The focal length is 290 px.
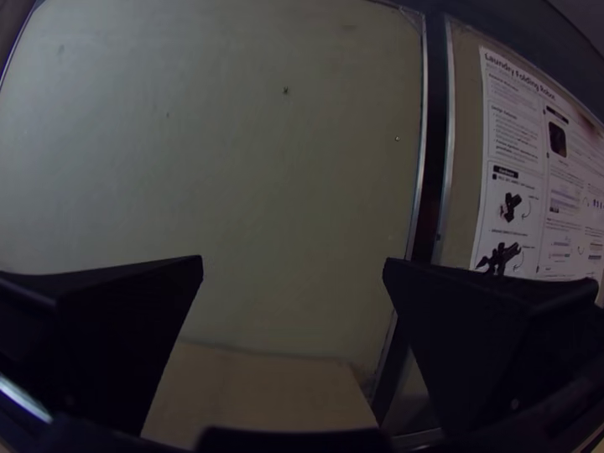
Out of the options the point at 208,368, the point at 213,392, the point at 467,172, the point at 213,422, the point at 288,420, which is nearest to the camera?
the point at 213,422

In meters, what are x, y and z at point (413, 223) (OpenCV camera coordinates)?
(0.286, -0.003, 0.707)

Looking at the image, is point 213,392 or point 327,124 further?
point 327,124

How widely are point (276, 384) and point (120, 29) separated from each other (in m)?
1.043

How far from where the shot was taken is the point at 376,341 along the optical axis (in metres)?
0.730

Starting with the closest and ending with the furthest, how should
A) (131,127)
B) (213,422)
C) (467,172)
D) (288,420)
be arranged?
1. (213,422)
2. (288,420)
3. (131,127)
4. (467,172)

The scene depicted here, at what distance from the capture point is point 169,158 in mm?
642

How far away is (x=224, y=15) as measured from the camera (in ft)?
2.043

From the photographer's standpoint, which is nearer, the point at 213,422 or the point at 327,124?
the point at 213,422

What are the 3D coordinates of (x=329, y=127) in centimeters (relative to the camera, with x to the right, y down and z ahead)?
(6.8, -24.1, 67.8)

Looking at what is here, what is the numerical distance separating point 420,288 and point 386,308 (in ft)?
2.284

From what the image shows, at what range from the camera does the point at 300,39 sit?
0.653 meters

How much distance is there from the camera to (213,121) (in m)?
0.647

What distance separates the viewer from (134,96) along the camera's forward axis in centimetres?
61.6

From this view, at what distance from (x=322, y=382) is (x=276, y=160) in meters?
0.530

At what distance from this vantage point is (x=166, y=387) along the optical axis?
1.467 feet

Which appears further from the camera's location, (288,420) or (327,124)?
(327,124)

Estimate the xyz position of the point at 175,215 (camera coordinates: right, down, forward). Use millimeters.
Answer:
(-305, -22, 654)

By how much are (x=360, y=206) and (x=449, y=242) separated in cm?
27.5

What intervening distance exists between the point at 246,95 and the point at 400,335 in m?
0.755

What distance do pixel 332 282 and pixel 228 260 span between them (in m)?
0.258

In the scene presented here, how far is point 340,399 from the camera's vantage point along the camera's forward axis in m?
0.525

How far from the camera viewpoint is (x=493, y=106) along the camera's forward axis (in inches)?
27.51
